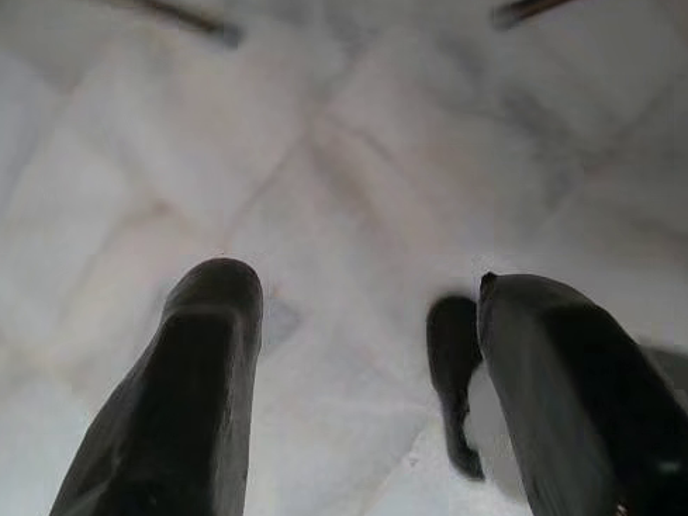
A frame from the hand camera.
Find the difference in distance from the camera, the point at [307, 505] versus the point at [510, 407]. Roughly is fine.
Approximately 58 cm.

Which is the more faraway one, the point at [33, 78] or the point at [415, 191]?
The point at [33, 78], by depth.

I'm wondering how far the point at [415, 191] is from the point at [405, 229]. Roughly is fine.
Straight line: 5 cm.

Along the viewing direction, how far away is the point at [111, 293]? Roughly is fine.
The camera is 71 cm from the point at [111, 293].

